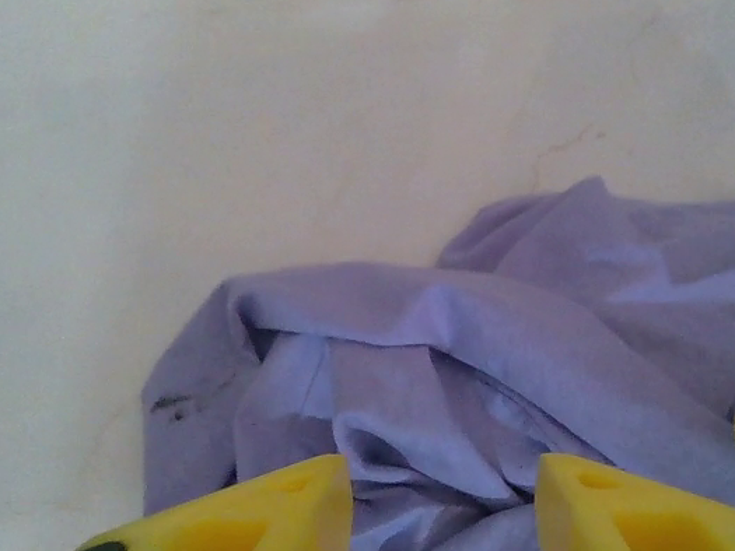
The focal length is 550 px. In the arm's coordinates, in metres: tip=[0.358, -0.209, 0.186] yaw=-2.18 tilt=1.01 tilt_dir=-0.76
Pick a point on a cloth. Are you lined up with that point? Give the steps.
Cloth: pixel (591, 323)
Going straight down, the gripper lands at: (368, 546)
Offset right in the image ≈ 0.079 m
Offset up in the image ≈ 0.078 m
Image right, in the arm's axes = (cos(yaw), sin(yaw)) = (cos(-2.18), sin(-2.18)) = (-0.572, -0.820)
Image up, in the arm's axes = (-sin(yaw), cos(yaw)) = (0.820, -0.572)
Move = offset right * image right + offset up * image up = 0.079 * (-0.572, -0.820) + 0.078 * (0.820, -0.572) = (0.019, -0.109) m
Target = tip + move = (0.358, -0.209) + (0.019, -0.109) = (0.377, -0.318) m
Length of the move = sqrt(0.019^2 + (-0.109)^2) = 0.111 m
Lined up (within 0.02 m)? 0.111 >= 0.02, so no
